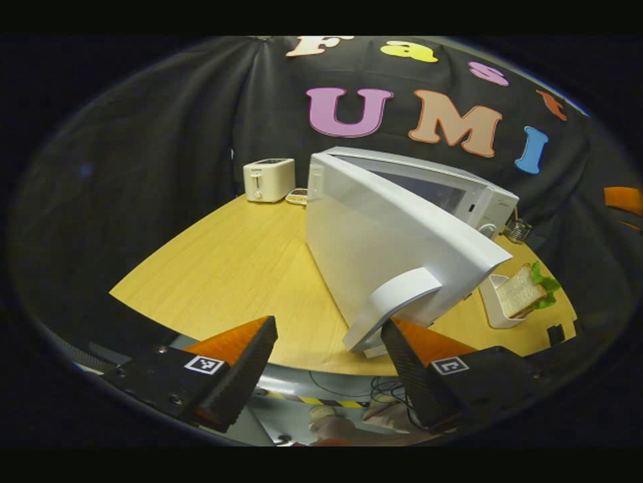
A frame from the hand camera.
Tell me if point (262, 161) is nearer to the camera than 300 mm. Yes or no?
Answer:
no
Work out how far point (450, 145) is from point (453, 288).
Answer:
731 mm
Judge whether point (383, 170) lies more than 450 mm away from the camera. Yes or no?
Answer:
no
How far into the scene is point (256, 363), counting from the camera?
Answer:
93 mm
